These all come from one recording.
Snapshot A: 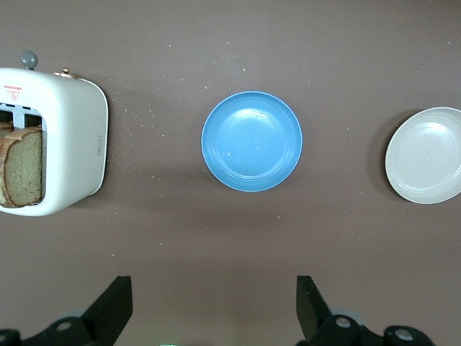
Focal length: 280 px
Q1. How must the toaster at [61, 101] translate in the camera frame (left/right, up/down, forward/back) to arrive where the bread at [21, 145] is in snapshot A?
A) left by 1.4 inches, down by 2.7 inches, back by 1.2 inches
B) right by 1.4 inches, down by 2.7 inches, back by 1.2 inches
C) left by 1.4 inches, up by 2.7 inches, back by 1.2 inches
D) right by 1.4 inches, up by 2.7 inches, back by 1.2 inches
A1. A

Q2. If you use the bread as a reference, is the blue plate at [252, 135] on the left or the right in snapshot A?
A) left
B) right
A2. B

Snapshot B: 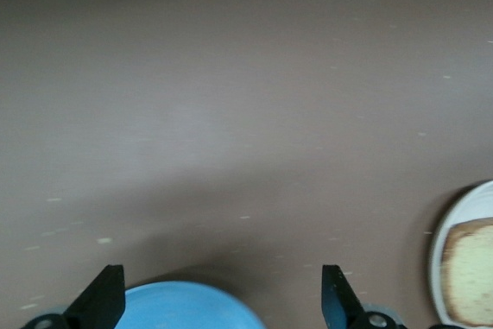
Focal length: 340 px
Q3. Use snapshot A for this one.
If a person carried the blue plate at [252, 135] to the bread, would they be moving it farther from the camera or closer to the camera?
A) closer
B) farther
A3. A

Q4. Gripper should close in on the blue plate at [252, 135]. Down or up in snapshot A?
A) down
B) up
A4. B

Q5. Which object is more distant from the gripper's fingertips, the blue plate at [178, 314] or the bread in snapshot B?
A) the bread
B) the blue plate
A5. A

